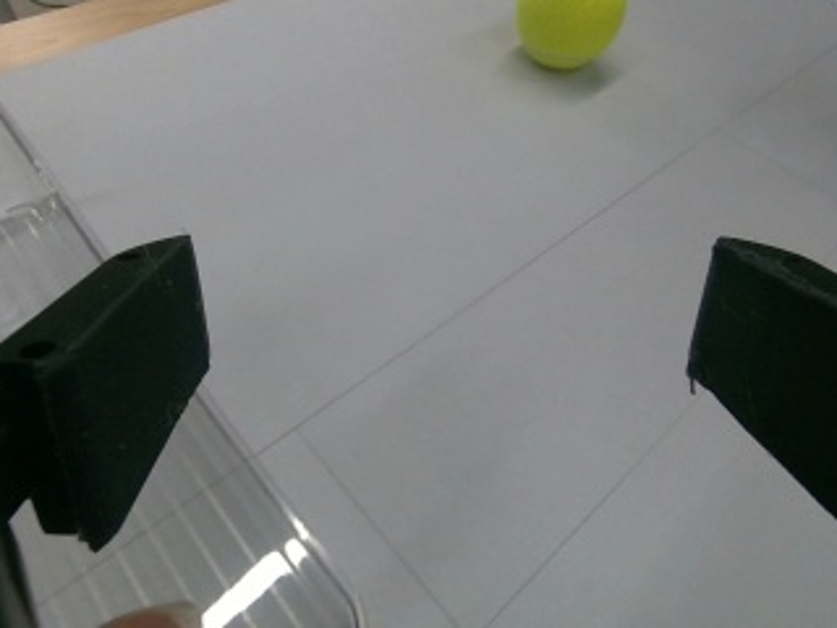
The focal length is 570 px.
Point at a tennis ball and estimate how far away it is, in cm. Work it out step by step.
Position in the image: (561, 43)
Endpoints: (521, 35), (615, 35)
Size in the image = 615 - 521 = 94 px
Actual size ≈ 5.6 cm
Distance = focal length × actual size / size in the image = 570 × 5.6 / 94 = 34.0 cm
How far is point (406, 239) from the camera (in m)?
0.270
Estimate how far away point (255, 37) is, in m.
0.372
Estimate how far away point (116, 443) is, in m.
0.073
